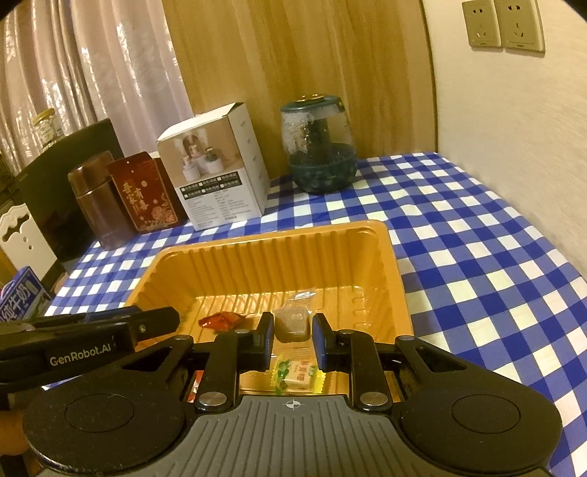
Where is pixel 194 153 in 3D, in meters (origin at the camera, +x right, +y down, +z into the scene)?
(-0.154, -0.157, 0.389)

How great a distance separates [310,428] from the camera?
1.91 inches

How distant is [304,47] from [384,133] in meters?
0.25

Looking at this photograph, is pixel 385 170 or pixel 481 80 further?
pixel 385 170

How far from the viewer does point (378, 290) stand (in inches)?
9.00

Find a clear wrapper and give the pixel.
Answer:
[292, 319]

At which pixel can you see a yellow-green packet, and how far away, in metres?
(297, 378), 0.210 metres

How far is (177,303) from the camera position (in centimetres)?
31.4

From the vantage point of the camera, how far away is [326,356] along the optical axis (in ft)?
0.30

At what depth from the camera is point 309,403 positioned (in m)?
0.06

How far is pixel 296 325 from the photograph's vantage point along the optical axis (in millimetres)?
135

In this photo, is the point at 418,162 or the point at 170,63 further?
the point at 170,63

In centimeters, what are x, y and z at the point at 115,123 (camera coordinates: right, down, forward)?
(-99.3, -72.5, 117.0)

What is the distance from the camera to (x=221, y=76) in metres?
0.43

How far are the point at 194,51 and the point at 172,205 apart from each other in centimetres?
31.0

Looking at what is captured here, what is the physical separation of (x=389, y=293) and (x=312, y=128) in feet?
1.01

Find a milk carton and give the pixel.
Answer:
(22, 297)

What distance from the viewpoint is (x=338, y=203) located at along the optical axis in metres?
0.44

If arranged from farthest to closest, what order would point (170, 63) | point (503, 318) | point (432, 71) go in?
1. point (170, 63)
2. point (432, 71)
3. point (503, 318)

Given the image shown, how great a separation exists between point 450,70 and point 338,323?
0.51 m
